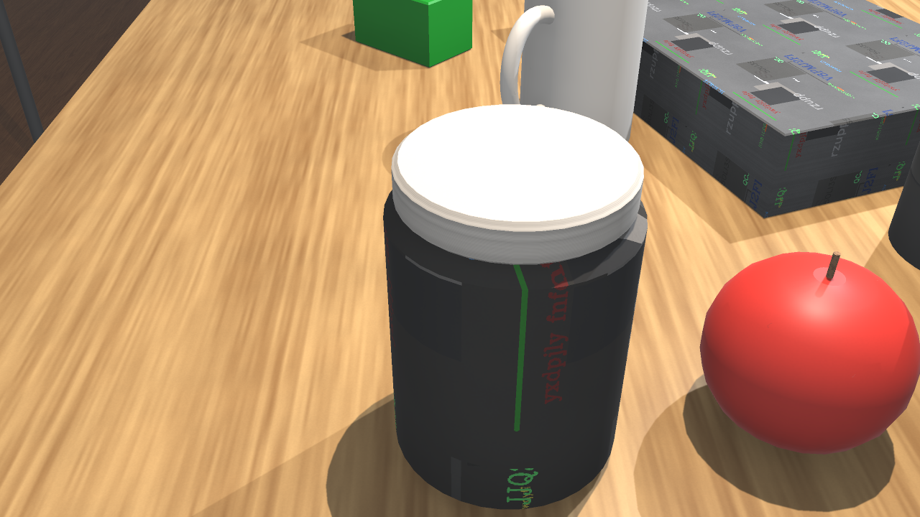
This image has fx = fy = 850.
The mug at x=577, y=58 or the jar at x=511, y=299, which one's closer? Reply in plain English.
When the jar at x=511, y=299 and the mug at x=577, y=58 are compared by distance to the camera, the closer is the jar.
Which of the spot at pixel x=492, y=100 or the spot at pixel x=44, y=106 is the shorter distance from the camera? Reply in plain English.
Of the spot at pixel x=492, y=100 and the spot at pixel x=44, y=106, the camera is closer to the spot at pixel x=492, y=100.
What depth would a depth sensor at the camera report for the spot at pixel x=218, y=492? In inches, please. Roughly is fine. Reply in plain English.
The spot at pixel x=218, y=492 sits 12 in from the camera.
